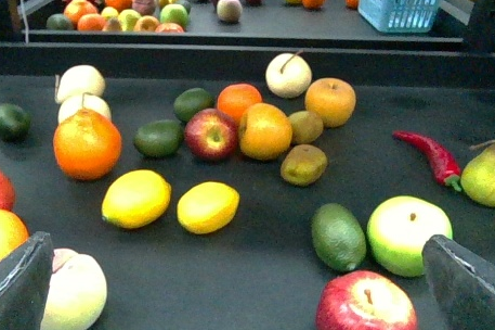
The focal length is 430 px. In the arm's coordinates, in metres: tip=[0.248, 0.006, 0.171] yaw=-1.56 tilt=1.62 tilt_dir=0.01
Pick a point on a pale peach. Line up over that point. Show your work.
Pale peach: at (75, 293)
Going straight down, the gripper lands: below the image
Error right in the image ≈ -0.128 m
Error up in the image ≈ 0.208 m
Image right, in the arm's axes = (cos(yaw), sin(yaw)) = (cos(-1.56), sin(-1.56)) = (0.011, -1.000)
Image up, in the arm's axes = (-sin(yaw), cos(yaw)) = (1.000, 0.011)
Move = error right × image right + error up × image up = -0.128 × (0.011, -1.000) + 0.208 × (1.000, 0.011) = (0.207, 0.130) m
New position = tip + move = (0.248, 0.006) + (0.207, 0.130) = (0.455, 0.136) m
Distance to move = √(0.207² + 0.130²) = 0.244 m
Lined up to begin with (within 0.02 m)? 0.244 ≥ 0.02, so no
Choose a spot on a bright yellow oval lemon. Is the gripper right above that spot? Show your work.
Bright yellow oval lemon: at (135, 198)
Going straight down, the gripper lands: below the image
Error right in the image ≈ -0.094 m
Error up in the image ≈ 0.368 m
Image right, in the arm's axes = (cos(yaw), sin(yaw)) = (cos(-1.56), sin(-1.56)) = (0.011, -1.000)
Image up, in the arm's axes = (-sin(yaw), cos(yaw)) = (1.000, 0.011)
Move = error right × image right + error up × image up = -0.094 × (0.011, -1.000) + 0.368 × (1.000, 0.011) = (0.367, 0.098) m
New position = tip + move = (0.248, 0.006) + (0.367, 0.098) = (0.615, 0.104) m
Distance to move = √(0.367² + 0.098²) = 0.380 m
Lined up (within 0.02 m)? 0.380 ≥ 0.02, so no
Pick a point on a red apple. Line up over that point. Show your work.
Red apple: at (366, 320)
Going straight down, the gripper lands: below the image
Error right in the image ≈ 0.122 m
Error up in the image ≈ 0.169 m
Image right, in the arm's axes = (cos(yaw), sin(yaw)) = (cos(-1.56), sin(-1.56)) = (0.011, -1.000)
Image up, in the arm's axes = (-sin(yaw), cos(yaw)) = (1.000, 0.011)
Move = error right × image right + error up × image up = 0.122 × (0.011, -1.000) + 0.169 × (1.000, 0.011) = (0.170, -0.120) m
New position = tip + move = (0.248, 0.006) + (0.170, -0.120) = (0.418, -0.114) m
Distance to move = √(0.170² + (-0.120)²) = 0.208 m
Lined up to begin with (within 0.02 m)? 0.208 ≥ 0.02, so no
